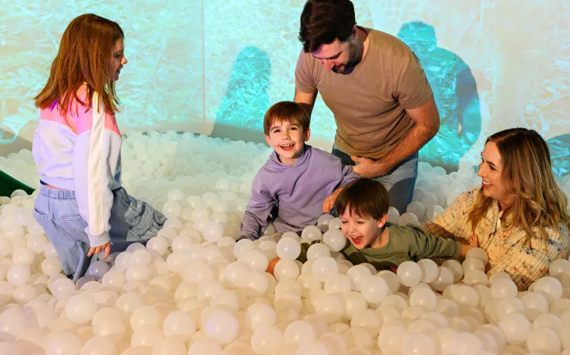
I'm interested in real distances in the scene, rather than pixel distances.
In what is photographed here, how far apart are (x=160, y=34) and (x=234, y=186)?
1.56 meters

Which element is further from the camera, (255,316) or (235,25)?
(235,25)

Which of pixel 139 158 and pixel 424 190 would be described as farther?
pixel 139 158

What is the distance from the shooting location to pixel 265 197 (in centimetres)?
240

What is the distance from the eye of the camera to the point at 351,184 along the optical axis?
2124 millimetres

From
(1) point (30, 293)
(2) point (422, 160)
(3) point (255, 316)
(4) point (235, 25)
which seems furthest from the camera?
(4) point (235, 25)

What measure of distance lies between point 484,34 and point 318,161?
1429 mm

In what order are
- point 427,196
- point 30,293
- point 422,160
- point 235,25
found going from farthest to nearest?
1. point 235,25
2. point 422,160
3. point 427,196
4. point 30,293

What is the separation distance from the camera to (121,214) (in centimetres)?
234

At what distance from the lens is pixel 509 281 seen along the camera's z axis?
1.89 meters

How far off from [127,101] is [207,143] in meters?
0.59

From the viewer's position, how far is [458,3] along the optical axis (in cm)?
326

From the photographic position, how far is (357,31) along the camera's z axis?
89.7 inches

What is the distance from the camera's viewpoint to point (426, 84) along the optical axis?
2.36 metres

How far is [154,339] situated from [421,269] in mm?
828

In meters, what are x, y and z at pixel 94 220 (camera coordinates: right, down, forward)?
(-0.61, 0.14, 2.12)

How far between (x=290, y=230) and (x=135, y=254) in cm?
58

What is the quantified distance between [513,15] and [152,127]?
8.05ft

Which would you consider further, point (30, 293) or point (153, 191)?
point (153, 191)

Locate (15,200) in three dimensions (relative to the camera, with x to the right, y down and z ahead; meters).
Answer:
(-1.15, 0.10, 2.84)

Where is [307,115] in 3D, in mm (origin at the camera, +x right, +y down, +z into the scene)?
(90, -241, 2472)

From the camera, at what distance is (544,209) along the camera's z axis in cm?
201

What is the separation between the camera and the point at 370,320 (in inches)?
70.1
